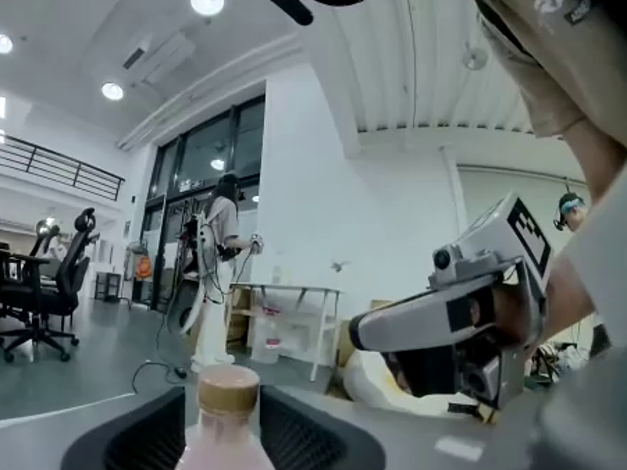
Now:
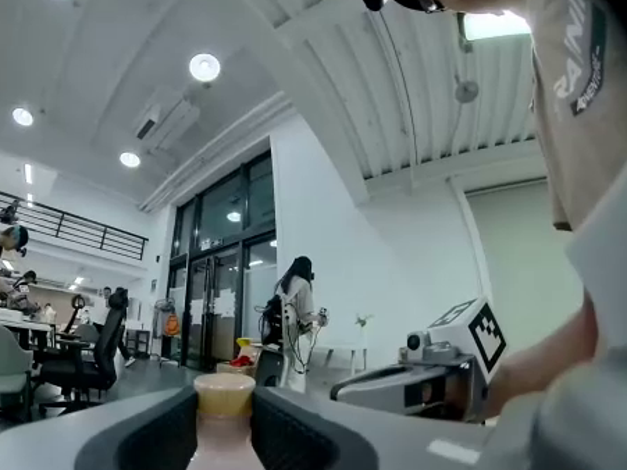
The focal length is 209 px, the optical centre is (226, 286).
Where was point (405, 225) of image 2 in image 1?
[392, 183]
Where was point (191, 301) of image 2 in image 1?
[165, 244]
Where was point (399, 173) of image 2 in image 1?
[394, 132]
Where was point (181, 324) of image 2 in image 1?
[153, 267]
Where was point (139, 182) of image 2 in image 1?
[120, 117]
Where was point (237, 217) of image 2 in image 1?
[220, 165]
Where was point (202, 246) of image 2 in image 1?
[181, 188]
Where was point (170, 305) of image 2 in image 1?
[143, 247]
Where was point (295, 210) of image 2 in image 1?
[283, 155]
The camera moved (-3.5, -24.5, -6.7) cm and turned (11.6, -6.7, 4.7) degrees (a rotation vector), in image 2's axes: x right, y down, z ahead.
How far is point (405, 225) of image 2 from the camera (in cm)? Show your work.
Same point in image 1: (392, 183)
Lens distortion: too large to triangulate
Estimated depth ≈ 185.2 cm
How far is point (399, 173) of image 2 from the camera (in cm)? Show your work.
Same point in image 1: (394, 132)
Lens distortion: too large to triangulate
Estimated depth ≈ 189.7 cm
